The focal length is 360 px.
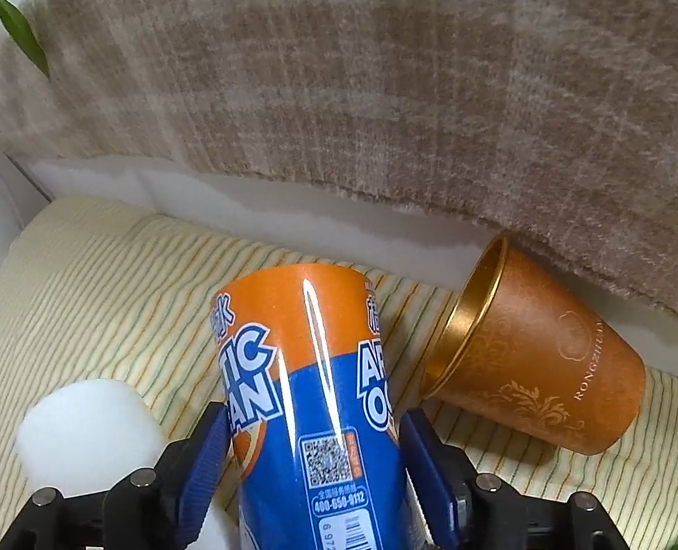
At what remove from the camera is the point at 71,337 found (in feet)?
0.62

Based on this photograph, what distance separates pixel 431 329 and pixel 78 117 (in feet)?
0.77

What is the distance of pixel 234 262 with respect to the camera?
0.21 m

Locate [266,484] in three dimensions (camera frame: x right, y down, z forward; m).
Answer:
(-0.020, 0.059, 0.086)

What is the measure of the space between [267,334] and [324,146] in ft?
0.23

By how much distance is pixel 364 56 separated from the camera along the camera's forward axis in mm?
88

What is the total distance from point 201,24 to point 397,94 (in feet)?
0.23

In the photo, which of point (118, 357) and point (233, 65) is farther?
point (118, 357)

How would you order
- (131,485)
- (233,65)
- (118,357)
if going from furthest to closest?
(118,357) > (233,65) > (131,485)

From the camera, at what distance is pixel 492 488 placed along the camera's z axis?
2.70 inches

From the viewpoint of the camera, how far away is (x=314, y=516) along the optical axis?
0.253 ft

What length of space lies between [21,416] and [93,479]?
6.20 inches

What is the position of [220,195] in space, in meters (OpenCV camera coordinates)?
(-0.069, -0.048, 0.198)

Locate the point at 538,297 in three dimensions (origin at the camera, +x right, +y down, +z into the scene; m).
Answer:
(0.066, 0.006, 0.104)

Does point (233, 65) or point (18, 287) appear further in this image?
point (18, 287)

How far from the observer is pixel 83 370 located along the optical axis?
0.577 feet

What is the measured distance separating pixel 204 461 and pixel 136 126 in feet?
0.53

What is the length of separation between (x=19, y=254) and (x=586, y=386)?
17.26 inches

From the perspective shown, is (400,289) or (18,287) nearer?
(400,289)

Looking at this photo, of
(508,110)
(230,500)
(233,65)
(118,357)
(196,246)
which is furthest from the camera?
(196,246)

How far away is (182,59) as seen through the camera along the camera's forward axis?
106 millimetres

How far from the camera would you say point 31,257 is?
24.2cm

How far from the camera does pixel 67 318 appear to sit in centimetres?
19.8
